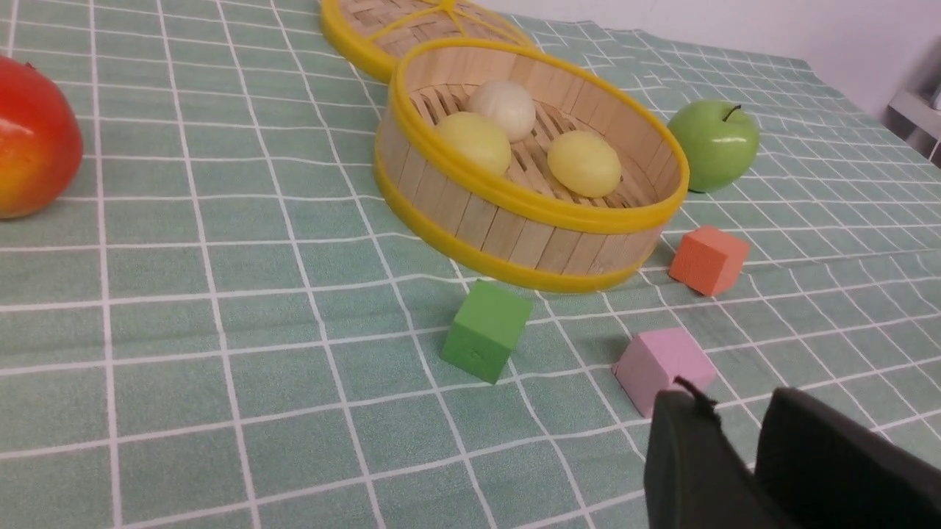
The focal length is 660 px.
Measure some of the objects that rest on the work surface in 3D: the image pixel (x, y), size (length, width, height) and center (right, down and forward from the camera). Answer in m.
green cube: [489, 325]; [0.033, 0.032, 0.035]; [0.007, 0.038, 0.350] m

